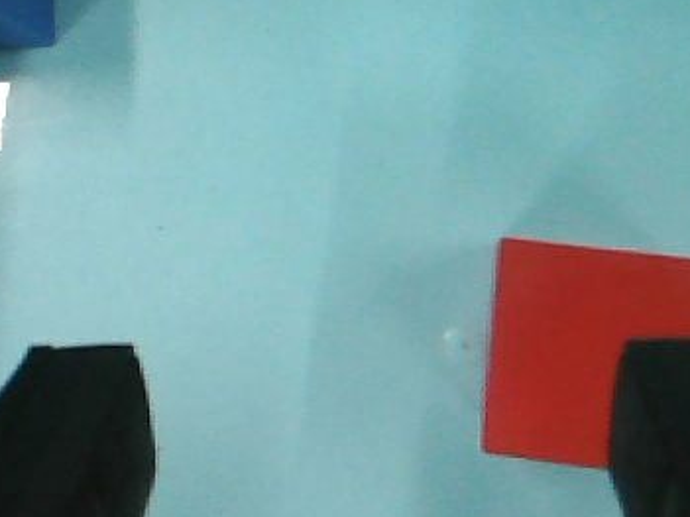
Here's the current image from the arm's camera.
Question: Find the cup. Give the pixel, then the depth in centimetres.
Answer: I don't see the cup anywhere in the frame.

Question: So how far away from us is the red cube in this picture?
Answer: It's roughly 16.6 centimeters from the lens.

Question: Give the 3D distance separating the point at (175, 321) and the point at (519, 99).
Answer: About 8.4 centimeters, straight-line.

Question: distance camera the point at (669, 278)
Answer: Around 16.2 centimeters.

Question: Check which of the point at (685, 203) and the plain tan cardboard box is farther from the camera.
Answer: There isn't a plain tan cardboard box in this view.

